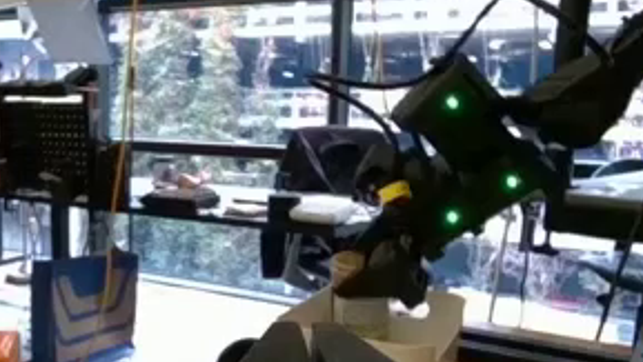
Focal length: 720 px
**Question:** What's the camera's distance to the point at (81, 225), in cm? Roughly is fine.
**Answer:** 328

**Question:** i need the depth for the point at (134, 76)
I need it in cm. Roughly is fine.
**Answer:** 402

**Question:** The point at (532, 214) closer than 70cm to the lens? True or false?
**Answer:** false

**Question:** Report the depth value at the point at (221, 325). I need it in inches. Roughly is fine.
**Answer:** 144

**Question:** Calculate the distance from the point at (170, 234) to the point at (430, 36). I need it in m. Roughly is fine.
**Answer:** 1.70

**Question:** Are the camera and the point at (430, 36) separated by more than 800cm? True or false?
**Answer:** false

